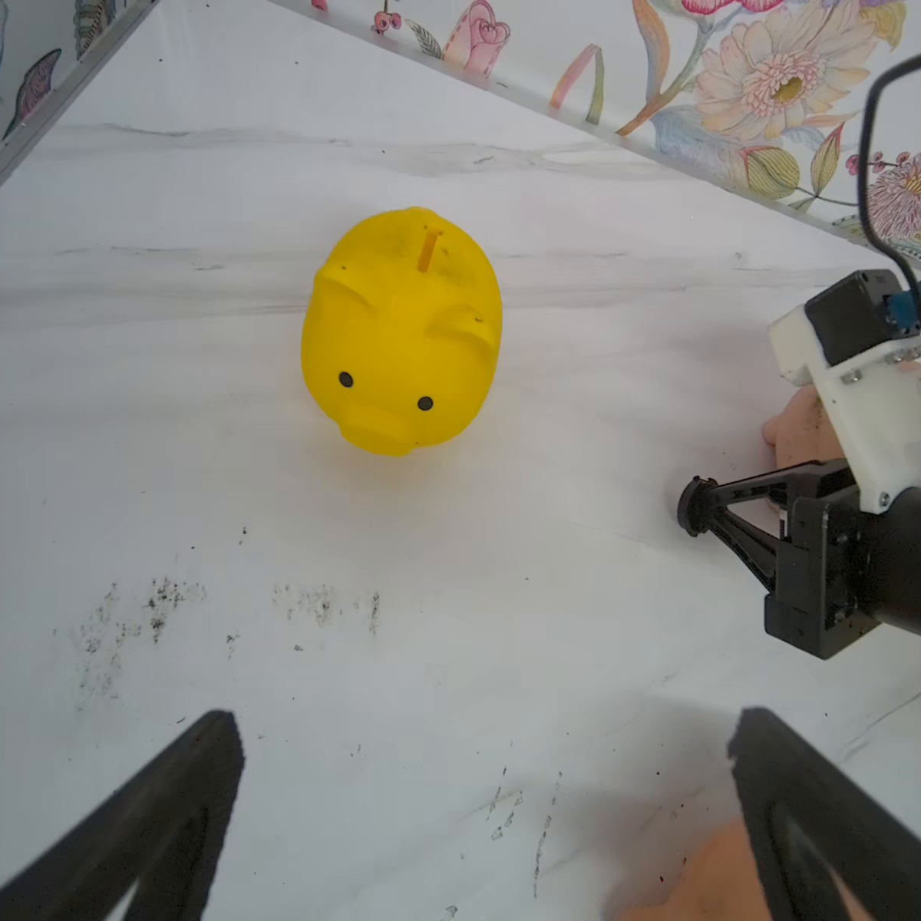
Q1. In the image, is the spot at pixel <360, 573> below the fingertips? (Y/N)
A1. N.

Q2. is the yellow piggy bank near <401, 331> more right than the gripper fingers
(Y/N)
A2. N

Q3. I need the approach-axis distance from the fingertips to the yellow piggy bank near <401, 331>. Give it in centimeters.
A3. 15.4 cm in the pointing direction.

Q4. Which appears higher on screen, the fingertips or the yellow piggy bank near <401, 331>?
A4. In the camera image, the yellow piggy bank near <401, 331> appears higher than the fingertips.

